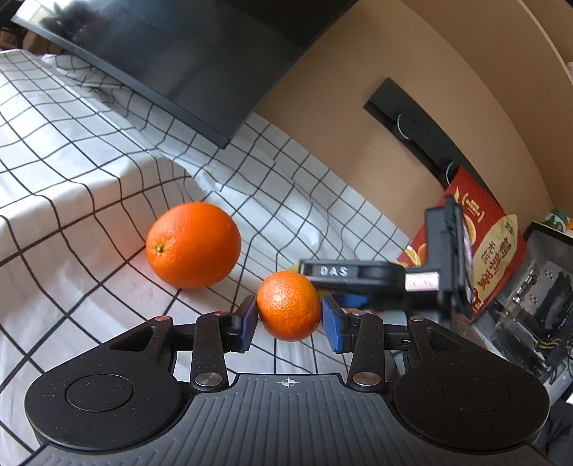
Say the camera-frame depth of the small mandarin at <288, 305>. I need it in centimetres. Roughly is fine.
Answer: 13 cm
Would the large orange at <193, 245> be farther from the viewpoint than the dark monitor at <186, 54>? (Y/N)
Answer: N
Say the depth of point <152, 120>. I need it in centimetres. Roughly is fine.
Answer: 39 cm
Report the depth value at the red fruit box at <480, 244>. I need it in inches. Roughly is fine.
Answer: 17 in
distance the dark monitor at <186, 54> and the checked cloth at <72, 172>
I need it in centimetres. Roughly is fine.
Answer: 25 cm
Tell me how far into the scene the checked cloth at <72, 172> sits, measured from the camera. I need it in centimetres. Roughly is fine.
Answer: 16 cm
